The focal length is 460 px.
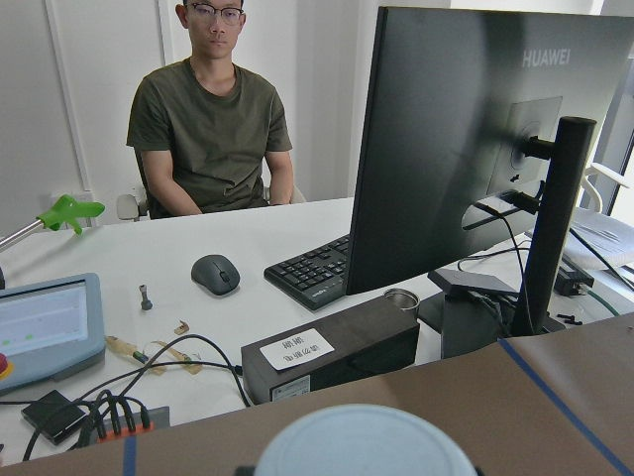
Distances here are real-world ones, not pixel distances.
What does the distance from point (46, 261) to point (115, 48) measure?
1386 millimetres

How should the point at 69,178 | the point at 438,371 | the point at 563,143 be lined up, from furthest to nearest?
the point at 69,178 → the point at 563,143 → the point at 438,371

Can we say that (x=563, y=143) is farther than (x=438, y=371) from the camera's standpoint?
Yes

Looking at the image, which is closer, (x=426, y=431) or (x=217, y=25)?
(x=426, y=431)

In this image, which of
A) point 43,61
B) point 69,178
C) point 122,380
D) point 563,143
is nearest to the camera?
point 563,143

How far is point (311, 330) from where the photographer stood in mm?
599

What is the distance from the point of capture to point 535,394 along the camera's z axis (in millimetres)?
461

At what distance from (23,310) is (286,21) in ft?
5.970

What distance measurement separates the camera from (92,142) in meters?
2.037

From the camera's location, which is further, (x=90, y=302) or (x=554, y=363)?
(x=90, y=302)

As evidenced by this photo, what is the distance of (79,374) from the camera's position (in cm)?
60.5

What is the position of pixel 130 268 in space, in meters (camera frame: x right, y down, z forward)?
(-0.347, 0.059, 0.847)

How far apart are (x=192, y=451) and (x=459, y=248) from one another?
0.415 metres

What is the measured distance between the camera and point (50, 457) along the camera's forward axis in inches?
15.06

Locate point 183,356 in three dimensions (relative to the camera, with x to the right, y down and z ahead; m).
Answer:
(-0.188, 0.168, 0.640)

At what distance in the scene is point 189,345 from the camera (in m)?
0.663

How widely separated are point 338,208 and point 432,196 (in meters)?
0.576

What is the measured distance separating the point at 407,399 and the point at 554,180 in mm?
326

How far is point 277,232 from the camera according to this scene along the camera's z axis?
98.9 centimetres

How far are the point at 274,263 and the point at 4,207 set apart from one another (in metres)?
1.749

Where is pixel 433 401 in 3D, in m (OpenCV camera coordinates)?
(0.113, 0.162, 0.450)

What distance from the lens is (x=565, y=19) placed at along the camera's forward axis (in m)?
0.544

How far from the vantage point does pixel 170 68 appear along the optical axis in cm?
137.4
